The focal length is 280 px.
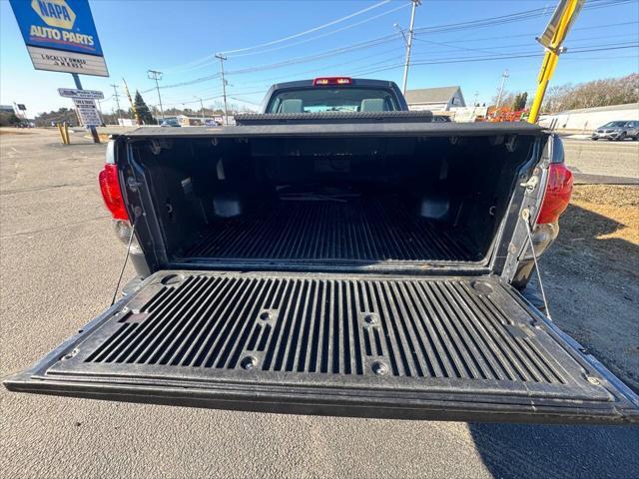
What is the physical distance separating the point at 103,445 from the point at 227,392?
3.82 feet

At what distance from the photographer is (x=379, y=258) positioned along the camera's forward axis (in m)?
2.32

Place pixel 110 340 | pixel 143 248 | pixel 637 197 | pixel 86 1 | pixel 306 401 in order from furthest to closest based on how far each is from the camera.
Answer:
1. pixel 86 1
2. pixel 637 197
3. pixel 143 248
4. pixel 110 340
5. pixel 306 401

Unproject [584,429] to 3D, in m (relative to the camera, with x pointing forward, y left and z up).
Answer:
(1.74, -1.63, -1.17)

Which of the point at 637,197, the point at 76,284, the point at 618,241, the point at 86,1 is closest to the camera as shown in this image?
the point at 76,284

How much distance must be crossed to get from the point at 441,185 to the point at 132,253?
9.82ft

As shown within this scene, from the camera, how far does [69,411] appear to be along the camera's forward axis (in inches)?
73.1

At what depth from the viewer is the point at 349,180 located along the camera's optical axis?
4.45m

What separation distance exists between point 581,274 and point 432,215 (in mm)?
1960

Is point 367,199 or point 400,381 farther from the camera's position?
point 367,199

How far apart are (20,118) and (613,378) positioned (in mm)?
100248

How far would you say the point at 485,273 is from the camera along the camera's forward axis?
78.0 inches

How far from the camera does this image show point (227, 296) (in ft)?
6.00

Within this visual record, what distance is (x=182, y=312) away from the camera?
167 cm

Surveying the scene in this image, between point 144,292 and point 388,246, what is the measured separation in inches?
76.7

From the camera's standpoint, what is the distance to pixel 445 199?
10.2ft

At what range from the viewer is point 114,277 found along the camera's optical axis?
3.40m

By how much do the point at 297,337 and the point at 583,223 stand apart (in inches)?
230

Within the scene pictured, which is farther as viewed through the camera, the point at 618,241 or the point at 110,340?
the point at 618,241

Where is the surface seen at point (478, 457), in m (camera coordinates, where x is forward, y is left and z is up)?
(1.60, -0.90, -1.23)

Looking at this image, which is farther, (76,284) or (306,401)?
(76,284)

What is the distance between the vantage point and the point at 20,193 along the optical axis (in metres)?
7.59

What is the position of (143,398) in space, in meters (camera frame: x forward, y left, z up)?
(1.18, 0.74, -0.67)
